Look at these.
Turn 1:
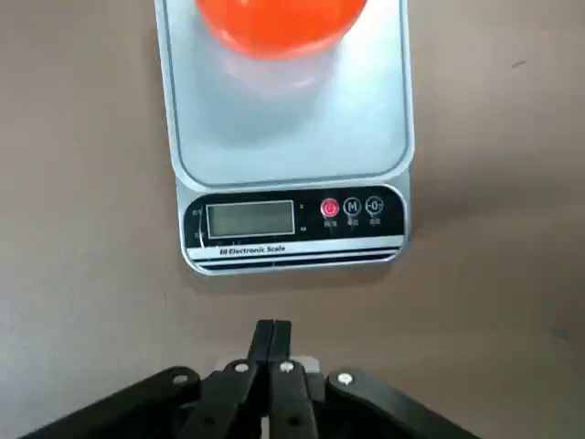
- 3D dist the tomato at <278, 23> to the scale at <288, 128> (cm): 6.2
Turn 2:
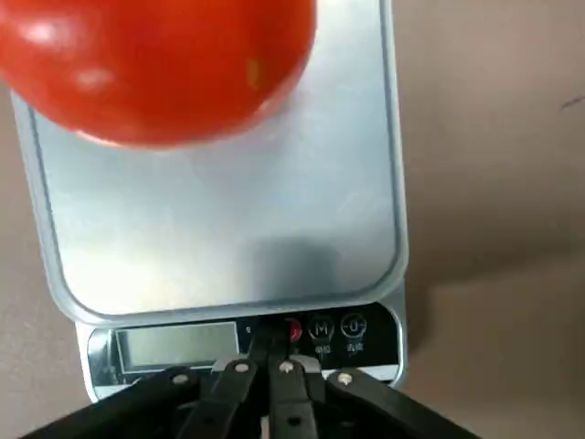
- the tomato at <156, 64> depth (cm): 7.8
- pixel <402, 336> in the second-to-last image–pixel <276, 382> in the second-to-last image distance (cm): 18.3
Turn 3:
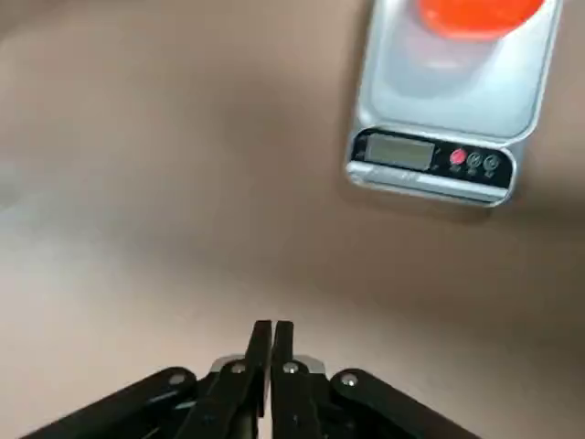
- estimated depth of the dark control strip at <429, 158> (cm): 30.9
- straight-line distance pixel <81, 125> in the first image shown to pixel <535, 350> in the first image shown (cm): 36.5
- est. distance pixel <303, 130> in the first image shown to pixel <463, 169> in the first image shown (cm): 12.6
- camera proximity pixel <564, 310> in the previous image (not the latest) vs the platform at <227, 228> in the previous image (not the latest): platform at <227, 228> in the previous image (not the latest)
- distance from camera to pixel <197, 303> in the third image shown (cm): 35.4
